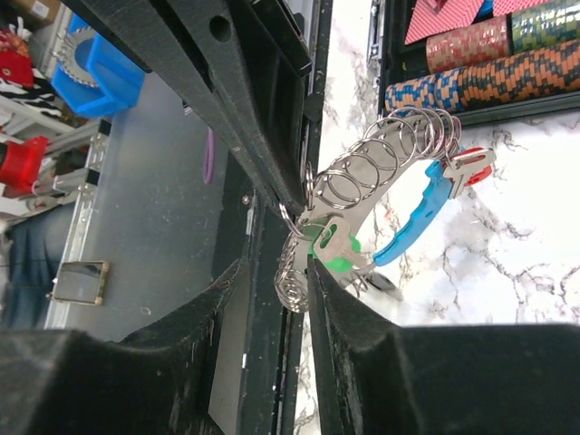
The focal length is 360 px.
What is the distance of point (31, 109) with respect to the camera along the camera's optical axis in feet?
5.583

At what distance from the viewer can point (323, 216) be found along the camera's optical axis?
169mm

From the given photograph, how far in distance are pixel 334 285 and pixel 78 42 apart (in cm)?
87.8

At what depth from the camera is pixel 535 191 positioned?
0.989ft

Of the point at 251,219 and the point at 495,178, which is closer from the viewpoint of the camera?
the point at 495,178

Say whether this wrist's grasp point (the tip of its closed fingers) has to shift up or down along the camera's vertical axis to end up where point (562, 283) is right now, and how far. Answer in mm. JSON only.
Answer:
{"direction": "down", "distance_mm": 30}

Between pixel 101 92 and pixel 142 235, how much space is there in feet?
1.227

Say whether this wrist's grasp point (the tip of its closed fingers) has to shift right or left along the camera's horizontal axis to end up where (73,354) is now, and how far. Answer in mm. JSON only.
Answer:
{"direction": "left", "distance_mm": 18}

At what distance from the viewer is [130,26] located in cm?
13.5

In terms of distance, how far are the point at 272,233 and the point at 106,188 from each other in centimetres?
45.9

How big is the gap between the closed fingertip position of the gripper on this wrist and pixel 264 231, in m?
0.311

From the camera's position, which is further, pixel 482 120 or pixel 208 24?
pixel 482 120

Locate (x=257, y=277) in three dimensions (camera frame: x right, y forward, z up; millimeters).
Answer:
(-43, 446, -73)

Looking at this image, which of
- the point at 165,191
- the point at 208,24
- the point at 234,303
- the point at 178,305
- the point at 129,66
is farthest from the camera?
the point at 129,66

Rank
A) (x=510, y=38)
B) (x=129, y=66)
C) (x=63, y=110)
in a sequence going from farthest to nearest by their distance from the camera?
(x=63, y=110) → (x=129, y=66) → (x=510, y=38)

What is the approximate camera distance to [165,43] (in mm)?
138

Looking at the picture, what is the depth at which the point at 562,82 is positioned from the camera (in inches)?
10.94

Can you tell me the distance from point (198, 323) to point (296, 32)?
153 millimetres

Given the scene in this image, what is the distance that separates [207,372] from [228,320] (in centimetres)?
2.5

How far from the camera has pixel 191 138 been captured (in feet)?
1.962

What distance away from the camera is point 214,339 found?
8.7cm

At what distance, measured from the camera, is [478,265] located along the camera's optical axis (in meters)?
0.312

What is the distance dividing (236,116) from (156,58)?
0.039m

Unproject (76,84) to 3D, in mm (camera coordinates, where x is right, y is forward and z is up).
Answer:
(-456, 742, 284)

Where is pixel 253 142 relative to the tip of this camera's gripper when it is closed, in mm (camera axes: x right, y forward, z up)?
(-10, 1, 52)

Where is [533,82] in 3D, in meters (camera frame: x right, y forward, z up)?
(0.197, 0.287, 0.112)

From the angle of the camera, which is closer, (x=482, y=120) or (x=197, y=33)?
(x=197, y=33)
